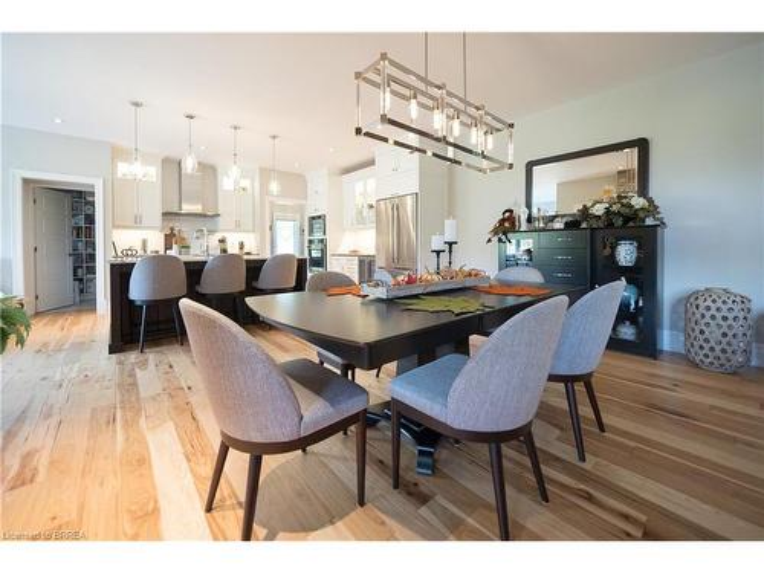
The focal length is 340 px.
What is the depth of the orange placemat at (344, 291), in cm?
196.4
